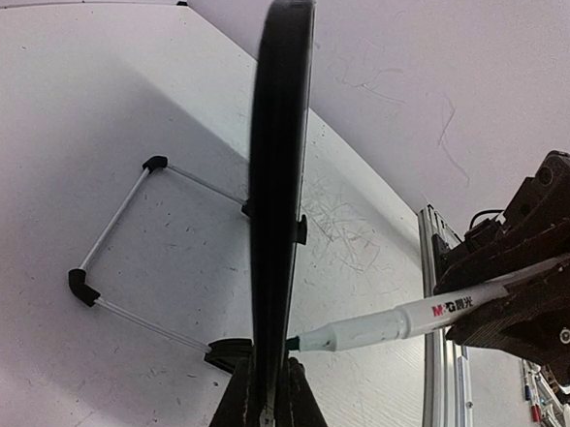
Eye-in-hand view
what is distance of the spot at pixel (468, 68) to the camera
556 millimetres.
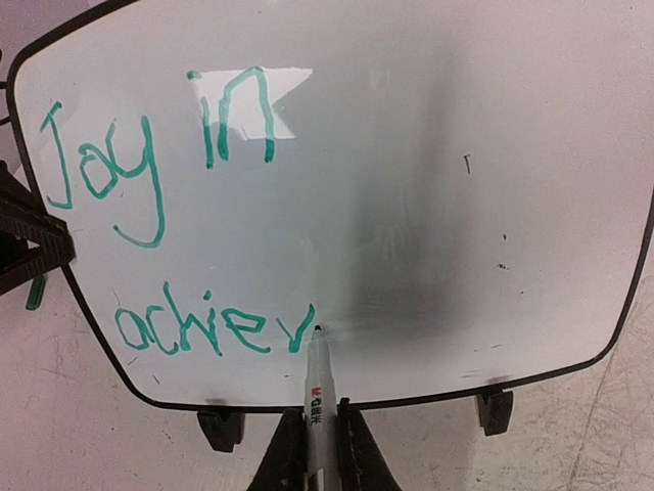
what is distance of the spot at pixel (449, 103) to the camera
110 millimetres.
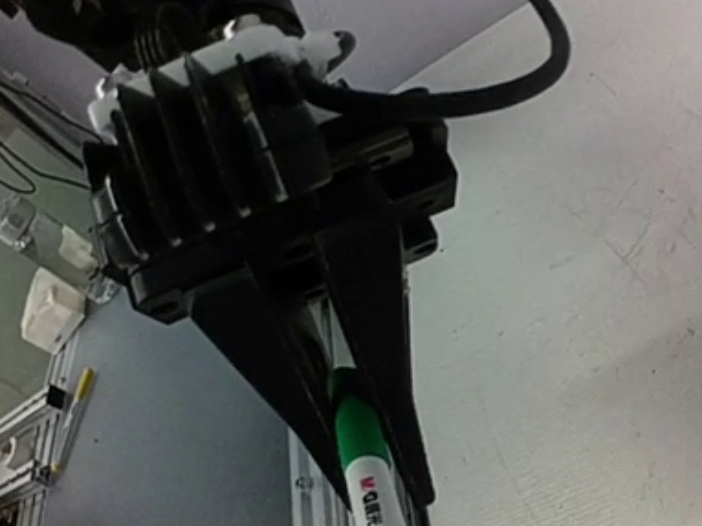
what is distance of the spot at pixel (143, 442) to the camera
621 millimetres.
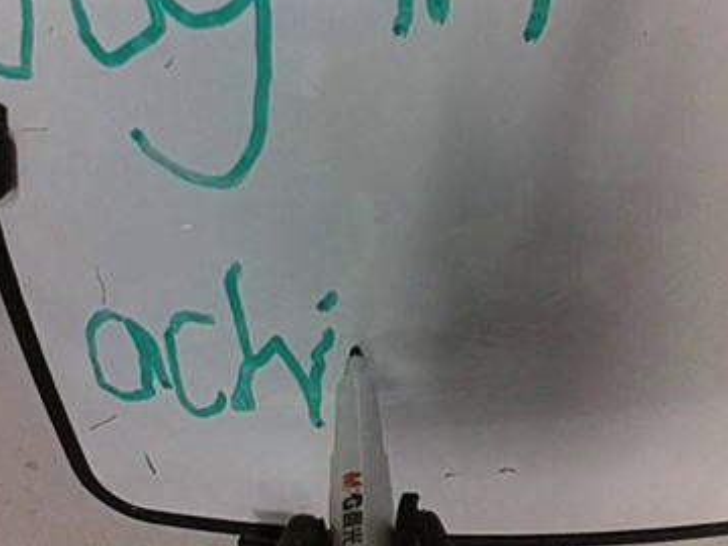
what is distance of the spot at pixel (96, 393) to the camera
173 millimetres.
